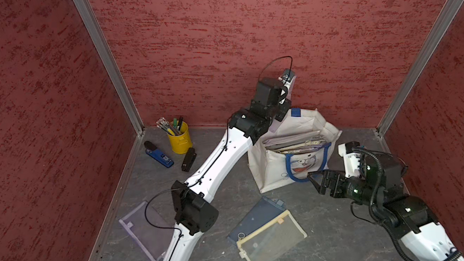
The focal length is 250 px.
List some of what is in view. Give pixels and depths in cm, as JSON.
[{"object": "blue mesh pouch under stack", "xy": [266, 209], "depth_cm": 96.1}, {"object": "beige trim pouch under purple", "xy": [263, 249], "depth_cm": 88.8}, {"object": "black stapler", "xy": [191, 154], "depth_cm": 110.2}, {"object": "blue stapler", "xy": [151, 149], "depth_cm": 109.1}, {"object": "pens in cup", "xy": [173, 128], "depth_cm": 104.8}, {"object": "yellow pen cup", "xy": [181, 143], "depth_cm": 107.5}]
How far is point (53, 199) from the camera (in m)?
0.727
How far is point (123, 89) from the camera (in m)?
1.067
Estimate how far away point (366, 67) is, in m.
1.009
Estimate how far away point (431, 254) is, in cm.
45.3
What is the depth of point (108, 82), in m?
1.015
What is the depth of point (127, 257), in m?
0.846
